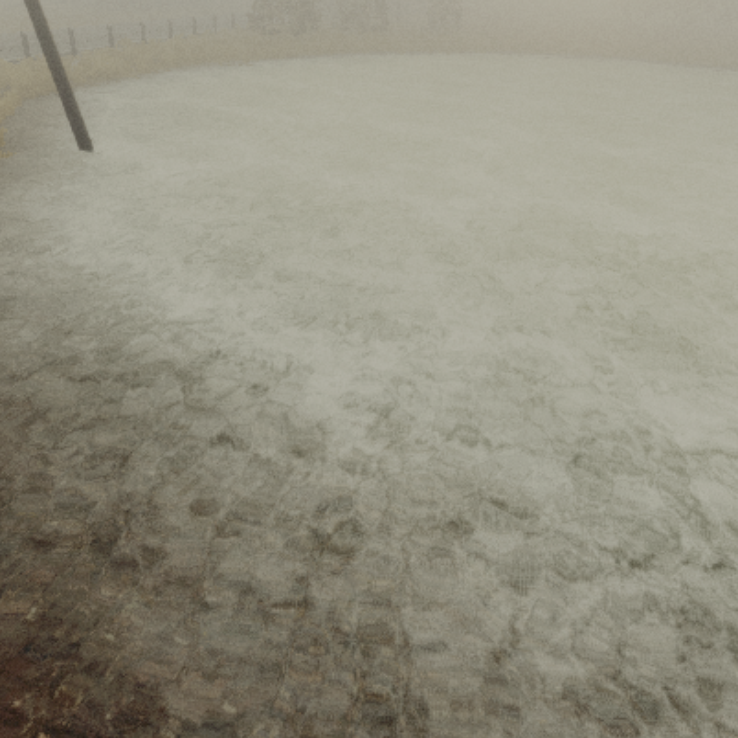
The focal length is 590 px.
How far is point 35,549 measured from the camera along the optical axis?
3.70m

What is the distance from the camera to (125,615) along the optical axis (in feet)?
11.3

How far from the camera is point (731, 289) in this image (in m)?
8.49

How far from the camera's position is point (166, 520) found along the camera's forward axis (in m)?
4.02

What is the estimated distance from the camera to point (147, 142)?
484 inches

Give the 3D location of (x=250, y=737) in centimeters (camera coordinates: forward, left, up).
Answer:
(304, 60, -179)

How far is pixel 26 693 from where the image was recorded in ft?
9.93

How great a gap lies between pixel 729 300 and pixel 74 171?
422 inches

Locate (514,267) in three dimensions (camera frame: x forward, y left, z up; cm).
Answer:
(840, -201, 147)

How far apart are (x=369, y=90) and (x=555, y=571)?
19585 mm

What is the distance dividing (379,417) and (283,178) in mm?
7208

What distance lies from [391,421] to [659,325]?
399 centimetres

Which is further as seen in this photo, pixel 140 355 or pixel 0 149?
pixel 0 149

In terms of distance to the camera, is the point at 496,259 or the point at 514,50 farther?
the point at 514,50

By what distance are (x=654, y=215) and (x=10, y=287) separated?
10.4 metres

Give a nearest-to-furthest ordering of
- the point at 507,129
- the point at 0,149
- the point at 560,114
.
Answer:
the point at 0,149 < the point at 507,129 < the point at 560,114

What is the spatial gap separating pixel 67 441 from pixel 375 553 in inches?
100

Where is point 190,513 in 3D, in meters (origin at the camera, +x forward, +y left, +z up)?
(4.11, 1.26, -0.99)

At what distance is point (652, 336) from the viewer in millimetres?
7097

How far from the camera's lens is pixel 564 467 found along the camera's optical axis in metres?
5.02

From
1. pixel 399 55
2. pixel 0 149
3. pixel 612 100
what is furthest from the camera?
pixel 399 55

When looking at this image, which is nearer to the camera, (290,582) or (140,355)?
(290,582)

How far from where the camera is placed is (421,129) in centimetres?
1550
